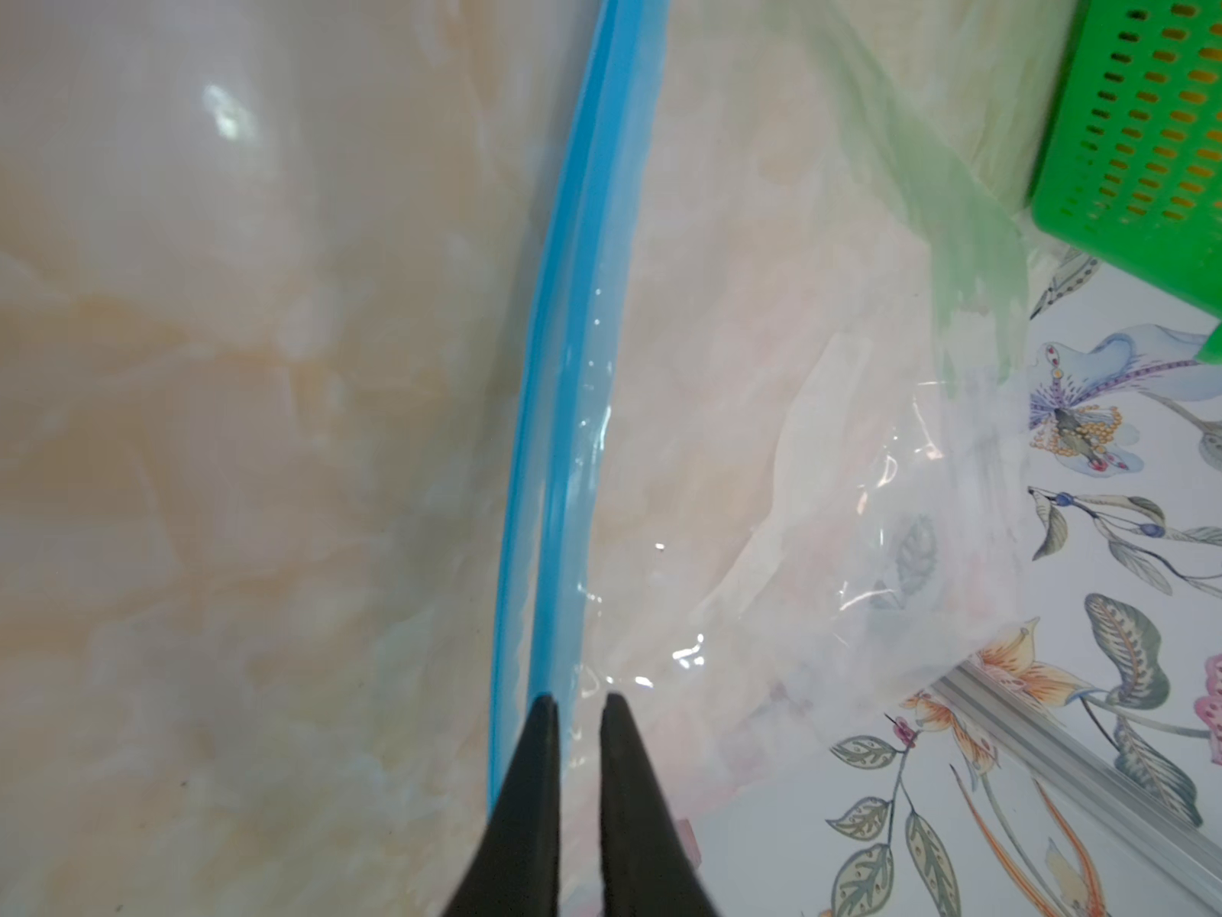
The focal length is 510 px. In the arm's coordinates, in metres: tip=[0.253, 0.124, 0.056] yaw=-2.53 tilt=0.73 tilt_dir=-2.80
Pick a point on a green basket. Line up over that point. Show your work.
Green basket: at (1188, 170)
Going straight down, the gripper lands at: (468, 572)
Offset right in the picture ≈ 0.272 m
Offset up in the picture ≈ 0.059 m
Picture right, in the arm's axes = (cos(yaw), sin(yaw)) = (cos(-2.53), sin(-2.53)) = (-0.819, -0.574)
Picture up, in the arm's axes = (-sin(yaw), cos(yaw)) = (0.574, -0.819)
Move = offset right × picture right + offset up × picture up = 0.272 × (-0.819, -0.574) + 0.059 × (0.574, -0.819) = (-0.189, -0.204) m
Target = tip + move = (0.253, 0.124) + (-0.189, -0.204) = (0.064, -0.080) m
Distance to move = √((-0.189)² + (-0.204)²) = 0.278 m
Lined up already (within 0.02 m)? 0.278 ≥ 0.02, so no
